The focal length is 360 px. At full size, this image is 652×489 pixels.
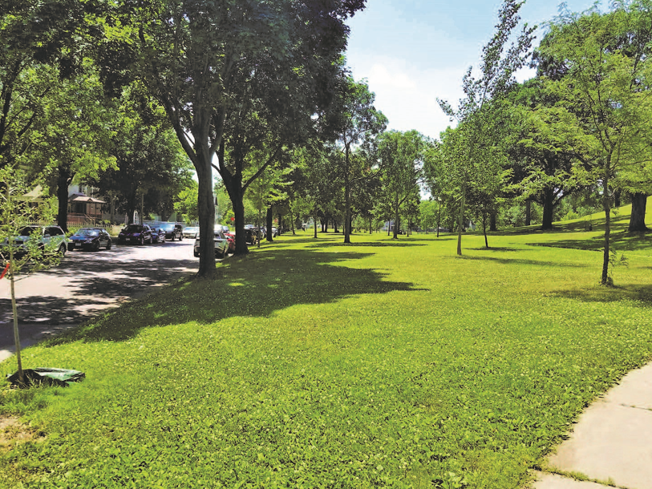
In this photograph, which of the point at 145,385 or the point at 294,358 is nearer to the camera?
the point at 145,385

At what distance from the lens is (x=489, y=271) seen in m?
16.2

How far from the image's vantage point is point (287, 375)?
5.30 metres

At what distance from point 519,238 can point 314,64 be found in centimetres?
3201

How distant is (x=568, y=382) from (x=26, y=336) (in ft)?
32.4

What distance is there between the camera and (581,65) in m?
11.3

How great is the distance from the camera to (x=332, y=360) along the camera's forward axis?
5853 mm

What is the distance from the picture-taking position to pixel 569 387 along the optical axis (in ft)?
15.9

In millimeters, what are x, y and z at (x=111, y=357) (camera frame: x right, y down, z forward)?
(-3569, 1879, 6035)

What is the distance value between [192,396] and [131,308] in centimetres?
649

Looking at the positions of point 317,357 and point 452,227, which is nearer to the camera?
point 317,357

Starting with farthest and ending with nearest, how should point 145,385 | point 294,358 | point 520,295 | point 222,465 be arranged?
point 520,295 → point 294,358 → point 145,385 → point 222,465

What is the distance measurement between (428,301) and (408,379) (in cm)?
523

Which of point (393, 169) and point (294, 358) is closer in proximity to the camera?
point (294, 358)

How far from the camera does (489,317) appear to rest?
824 cm

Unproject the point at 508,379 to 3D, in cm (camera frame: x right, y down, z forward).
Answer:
(253, 188, 509)

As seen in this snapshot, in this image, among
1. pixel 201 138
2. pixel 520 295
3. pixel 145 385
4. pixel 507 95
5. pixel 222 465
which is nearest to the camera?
pixel 222 465

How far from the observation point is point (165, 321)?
8459mm

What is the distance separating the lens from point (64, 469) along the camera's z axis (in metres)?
3.28

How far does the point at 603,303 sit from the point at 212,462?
34.2 ft

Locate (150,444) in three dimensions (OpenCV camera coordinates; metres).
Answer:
(-1.77, 2.02, 3.65)

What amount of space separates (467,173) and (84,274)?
21808mm

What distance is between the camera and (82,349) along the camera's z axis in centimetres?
646
